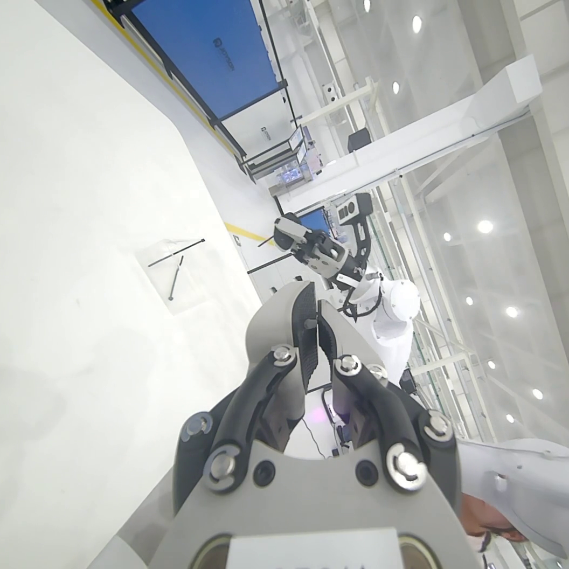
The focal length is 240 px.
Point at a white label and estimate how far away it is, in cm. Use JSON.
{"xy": [366, 548], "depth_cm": 4.5}
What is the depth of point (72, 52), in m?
0.326
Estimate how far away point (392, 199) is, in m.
4.159
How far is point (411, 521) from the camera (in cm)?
4.9
